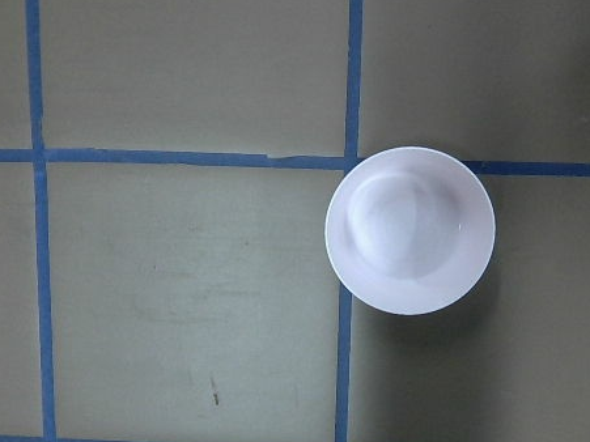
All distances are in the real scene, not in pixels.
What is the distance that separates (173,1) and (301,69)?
0.348 feet

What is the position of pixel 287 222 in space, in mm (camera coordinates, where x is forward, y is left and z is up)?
(472, 6, -2)

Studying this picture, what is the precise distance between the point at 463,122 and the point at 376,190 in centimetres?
8.3

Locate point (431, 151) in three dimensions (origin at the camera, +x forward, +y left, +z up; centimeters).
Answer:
(40.9, -9.3, 4.8)

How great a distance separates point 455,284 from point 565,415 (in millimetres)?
153

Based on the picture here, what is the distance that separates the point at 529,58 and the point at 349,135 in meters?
0.144

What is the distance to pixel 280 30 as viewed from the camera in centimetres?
45.7

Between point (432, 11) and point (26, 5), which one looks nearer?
point (432, 11)

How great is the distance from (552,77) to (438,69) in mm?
84

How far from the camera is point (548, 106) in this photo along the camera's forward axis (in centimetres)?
44.2

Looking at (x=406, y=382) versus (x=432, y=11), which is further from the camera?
(x=406, y=382)

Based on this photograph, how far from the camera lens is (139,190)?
18.95 inches

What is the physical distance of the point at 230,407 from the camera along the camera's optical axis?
493 millimetres

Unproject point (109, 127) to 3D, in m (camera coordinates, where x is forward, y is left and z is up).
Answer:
(0.479, 0.140, 0.071)

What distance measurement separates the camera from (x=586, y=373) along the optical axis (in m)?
0.459

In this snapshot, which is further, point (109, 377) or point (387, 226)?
point (109, 377)

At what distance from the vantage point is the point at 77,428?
50.8 centimetres

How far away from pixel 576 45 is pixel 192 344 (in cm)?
37.2

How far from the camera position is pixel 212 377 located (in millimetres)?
492

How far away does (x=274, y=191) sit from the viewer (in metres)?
0.471

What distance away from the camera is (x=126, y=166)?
1.576 ft
